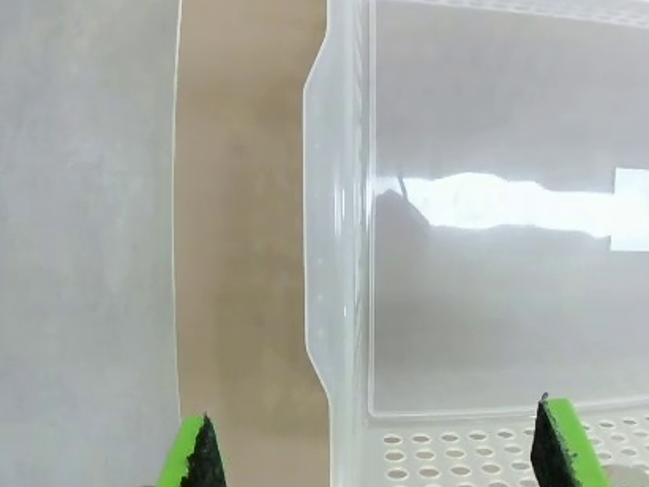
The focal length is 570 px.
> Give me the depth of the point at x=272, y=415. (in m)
0.237 meters
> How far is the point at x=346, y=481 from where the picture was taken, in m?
0.167 meters
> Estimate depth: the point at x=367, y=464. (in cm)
20.4 centimeters
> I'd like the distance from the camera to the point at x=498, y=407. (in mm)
240 millimeters
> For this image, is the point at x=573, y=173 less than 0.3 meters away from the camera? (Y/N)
Y
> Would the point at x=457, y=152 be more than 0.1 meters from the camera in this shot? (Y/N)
Y
